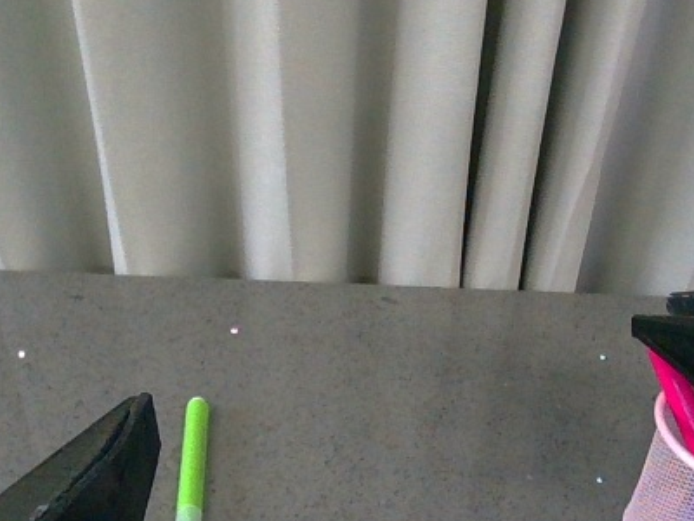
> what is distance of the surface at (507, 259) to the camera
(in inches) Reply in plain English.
The estimated depth of the surface at (507, 259) from the camera is 25.7 inches.
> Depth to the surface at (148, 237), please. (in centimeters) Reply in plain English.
The camera sees the surface at (148, 237) at a depth of 65.4 centimeters.
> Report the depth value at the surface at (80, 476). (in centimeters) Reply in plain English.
Along the camera's viewing axis, the surface at (80, 476) is 7.9 centimeters out.
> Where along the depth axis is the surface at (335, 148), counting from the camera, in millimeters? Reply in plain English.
Looking through the camera, the surface at (335, 148) is about 610 millimeters away.
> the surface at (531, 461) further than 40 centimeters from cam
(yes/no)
Yes
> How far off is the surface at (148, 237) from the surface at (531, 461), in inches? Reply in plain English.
The surface at (531, 461) and the surface at (148, 237) sit about 15.6 inches from each other.
